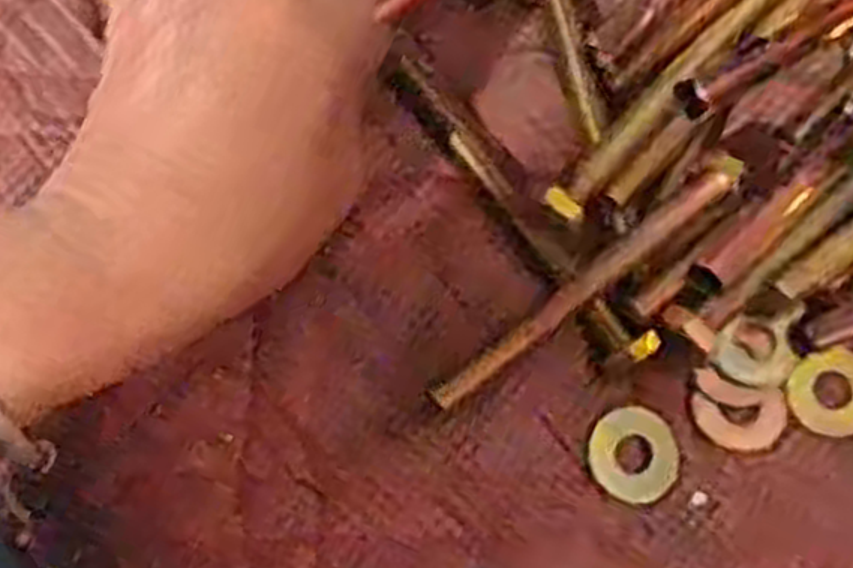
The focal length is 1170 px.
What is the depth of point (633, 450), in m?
0.305
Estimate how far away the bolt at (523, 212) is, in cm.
31.9
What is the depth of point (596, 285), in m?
0.303
